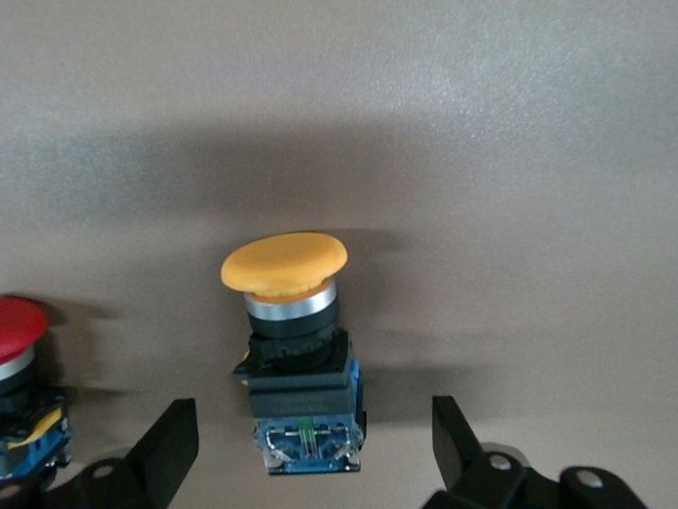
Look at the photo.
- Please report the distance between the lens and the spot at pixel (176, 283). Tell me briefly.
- Close to 0.153 m.
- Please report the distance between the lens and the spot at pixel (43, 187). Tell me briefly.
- Close to 0.144 m.
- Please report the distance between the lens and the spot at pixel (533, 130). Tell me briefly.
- Close to 0.130 m.
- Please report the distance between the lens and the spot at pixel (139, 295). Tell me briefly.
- Close to 0.155 m.
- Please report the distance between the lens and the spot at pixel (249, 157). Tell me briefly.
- Close to 0.138 m.
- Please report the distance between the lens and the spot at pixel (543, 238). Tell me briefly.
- Close to 0.140 m.
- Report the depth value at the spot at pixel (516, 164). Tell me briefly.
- I'd estimate 0.134 m.
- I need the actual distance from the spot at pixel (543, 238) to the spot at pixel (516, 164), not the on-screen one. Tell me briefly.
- Around 0.027 m, point to point.
